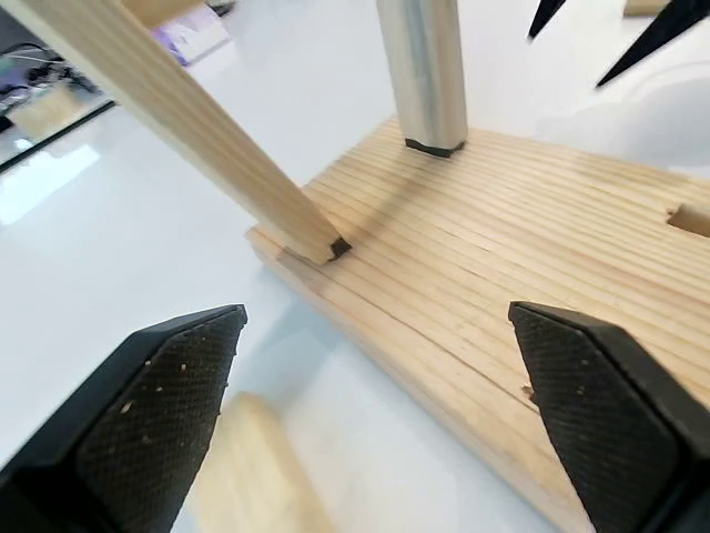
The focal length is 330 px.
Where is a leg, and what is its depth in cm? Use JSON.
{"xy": [419, 28], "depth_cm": 15.3}
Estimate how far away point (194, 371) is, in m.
0.07
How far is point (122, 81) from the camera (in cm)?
9.5
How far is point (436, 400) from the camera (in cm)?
11.2
